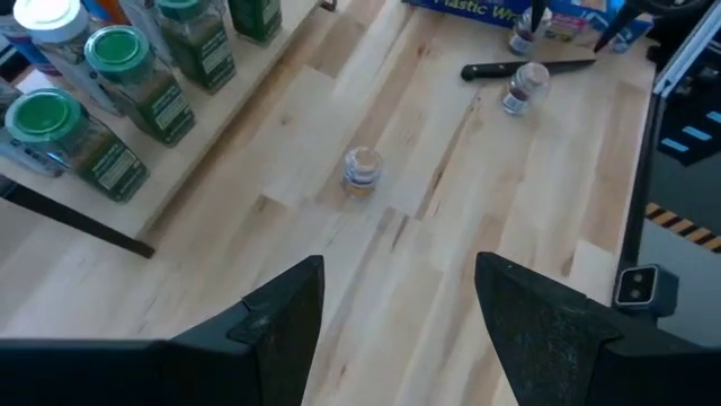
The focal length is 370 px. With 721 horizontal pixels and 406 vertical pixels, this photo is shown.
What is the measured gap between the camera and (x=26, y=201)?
0.666 ft

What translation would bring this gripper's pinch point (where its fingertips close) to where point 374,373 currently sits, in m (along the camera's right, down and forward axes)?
(0.001, 0.144, 0.245)

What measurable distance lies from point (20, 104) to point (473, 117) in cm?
44.2

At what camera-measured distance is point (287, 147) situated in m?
0.426

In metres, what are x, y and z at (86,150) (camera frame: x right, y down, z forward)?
(-0.203, -0.041, 0.265)

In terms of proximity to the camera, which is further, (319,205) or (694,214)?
(694,214)

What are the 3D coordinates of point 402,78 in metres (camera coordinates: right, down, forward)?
(0.053, -0.169, 0.482)

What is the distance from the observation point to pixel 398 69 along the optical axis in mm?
486

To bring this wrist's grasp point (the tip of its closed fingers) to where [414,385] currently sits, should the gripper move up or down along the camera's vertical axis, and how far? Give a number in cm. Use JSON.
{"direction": "down", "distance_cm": 15.6}

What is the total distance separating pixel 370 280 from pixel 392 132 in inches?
7.23

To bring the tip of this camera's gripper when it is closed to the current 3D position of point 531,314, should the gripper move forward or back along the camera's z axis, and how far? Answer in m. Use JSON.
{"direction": "back", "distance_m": 0.034}

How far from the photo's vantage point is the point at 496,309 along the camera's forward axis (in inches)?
3.61

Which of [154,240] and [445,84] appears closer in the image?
[154,240]

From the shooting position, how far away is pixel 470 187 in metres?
0.438

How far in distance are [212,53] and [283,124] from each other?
0.367ft

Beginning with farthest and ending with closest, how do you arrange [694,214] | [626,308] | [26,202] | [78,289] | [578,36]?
1. [694,214]
2. [578,36]
3. [626,308]
4. [78,289]
5. [26,202]

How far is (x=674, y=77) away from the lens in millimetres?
524

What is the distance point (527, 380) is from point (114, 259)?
0.399 m

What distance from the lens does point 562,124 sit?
48.8 centimetres

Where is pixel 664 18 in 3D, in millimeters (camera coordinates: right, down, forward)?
(460, -286, 552)

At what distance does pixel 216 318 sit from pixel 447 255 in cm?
36.0

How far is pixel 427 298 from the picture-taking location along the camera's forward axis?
38.6 cm

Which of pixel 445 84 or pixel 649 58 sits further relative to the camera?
pixel 649 58

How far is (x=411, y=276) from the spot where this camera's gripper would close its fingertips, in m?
0.291

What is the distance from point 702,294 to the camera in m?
1.317

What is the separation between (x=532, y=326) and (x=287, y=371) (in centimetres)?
5.1

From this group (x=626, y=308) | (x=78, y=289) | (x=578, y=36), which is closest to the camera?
(x=78, y=289)
